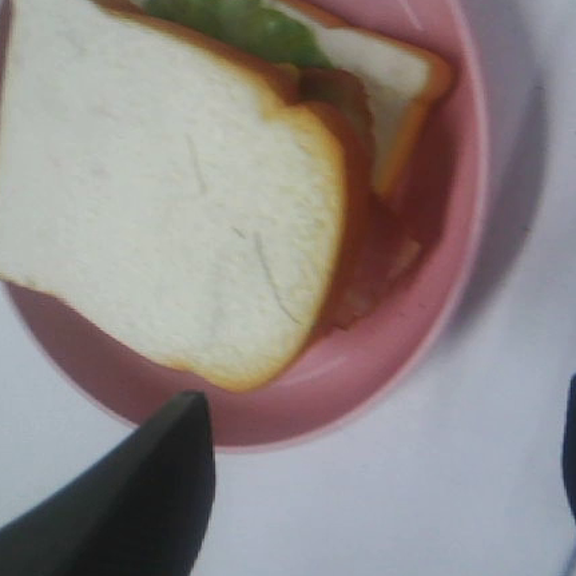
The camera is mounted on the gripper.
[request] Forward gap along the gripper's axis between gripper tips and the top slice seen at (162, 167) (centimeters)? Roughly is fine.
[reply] 10 centimeters
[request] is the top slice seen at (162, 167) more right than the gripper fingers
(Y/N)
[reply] N
